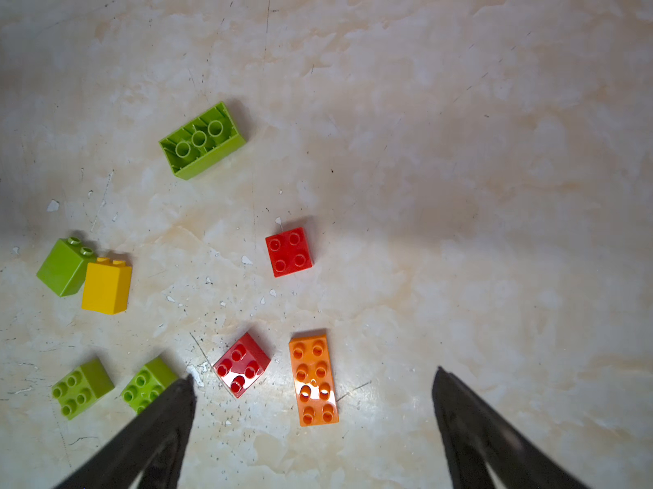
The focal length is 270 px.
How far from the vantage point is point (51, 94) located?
0.828ft

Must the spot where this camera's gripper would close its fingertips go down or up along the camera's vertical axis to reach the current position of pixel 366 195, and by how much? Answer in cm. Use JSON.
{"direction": "up", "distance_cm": 8.7}

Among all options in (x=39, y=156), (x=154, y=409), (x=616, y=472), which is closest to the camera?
(x=154, y=409)

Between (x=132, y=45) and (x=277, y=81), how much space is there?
149 mm

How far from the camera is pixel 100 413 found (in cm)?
24.6

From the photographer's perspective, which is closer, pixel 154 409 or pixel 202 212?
pixel 154 409

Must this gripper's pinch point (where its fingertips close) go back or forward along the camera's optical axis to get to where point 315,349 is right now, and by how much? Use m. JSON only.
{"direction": "forward", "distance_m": 0.129}

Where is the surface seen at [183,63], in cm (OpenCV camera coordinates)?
(-13.6, -15.9, 24.6)

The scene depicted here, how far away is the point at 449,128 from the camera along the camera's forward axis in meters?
0.233

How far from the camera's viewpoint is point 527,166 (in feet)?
0.754

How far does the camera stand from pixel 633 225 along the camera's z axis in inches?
8.88

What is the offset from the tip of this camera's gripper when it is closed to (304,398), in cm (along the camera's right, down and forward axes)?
(-1.4, 6.8, 12.8)

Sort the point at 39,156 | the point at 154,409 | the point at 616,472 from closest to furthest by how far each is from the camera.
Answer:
the point at 154,409 < the point at 616,472 < the point at 39,156

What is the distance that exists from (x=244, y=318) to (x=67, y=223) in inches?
7.66

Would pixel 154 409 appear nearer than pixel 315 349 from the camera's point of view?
Yes

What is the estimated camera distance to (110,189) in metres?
0.249

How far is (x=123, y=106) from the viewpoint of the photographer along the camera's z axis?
0.816ft

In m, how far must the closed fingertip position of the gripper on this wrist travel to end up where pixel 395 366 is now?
0.156

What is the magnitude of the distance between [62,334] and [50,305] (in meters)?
0.030

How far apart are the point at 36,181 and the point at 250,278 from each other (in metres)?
0.234

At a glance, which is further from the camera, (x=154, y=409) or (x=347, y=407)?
(x=347, y=407)

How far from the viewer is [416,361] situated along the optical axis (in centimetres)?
23.2

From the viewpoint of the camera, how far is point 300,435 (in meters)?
0.236

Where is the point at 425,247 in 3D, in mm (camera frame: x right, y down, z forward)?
(82, 1, 233)

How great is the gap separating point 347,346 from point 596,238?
212mm

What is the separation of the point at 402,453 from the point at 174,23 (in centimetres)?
41.1

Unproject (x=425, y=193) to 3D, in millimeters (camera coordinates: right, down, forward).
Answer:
(82, -41, 234)
